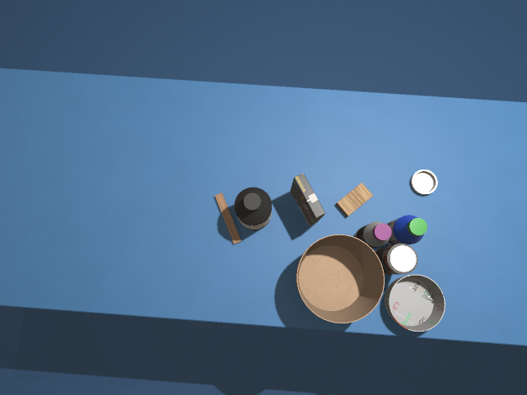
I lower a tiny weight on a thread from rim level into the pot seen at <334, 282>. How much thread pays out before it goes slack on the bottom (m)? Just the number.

0.115

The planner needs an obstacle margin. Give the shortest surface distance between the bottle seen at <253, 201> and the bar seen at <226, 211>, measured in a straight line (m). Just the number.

0.011

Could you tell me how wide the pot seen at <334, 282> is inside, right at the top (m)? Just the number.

0.150

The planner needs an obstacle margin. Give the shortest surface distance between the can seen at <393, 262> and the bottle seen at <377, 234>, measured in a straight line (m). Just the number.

0.007

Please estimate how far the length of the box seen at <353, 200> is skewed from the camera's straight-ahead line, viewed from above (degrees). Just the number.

54

